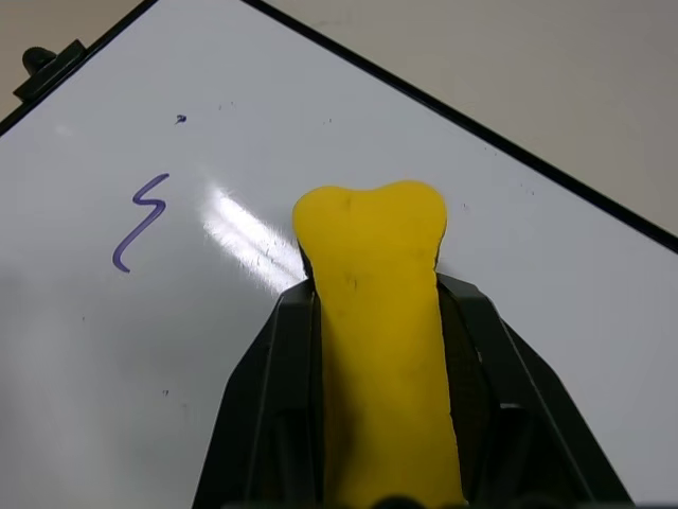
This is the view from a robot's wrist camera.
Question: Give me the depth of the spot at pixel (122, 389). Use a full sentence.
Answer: The distance from the camera to the spot at pixel (122, 389) comes out to 4.9 in.

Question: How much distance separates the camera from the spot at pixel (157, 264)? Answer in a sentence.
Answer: From the viewpoint of this photo, the spot at pixel (157, 264) is 5.4 in away.

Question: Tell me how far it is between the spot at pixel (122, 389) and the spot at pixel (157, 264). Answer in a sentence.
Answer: Taking depth into account, the spot at pixel (122, 389) and the spot at pixel (157, 264) are 1.6 in apart.

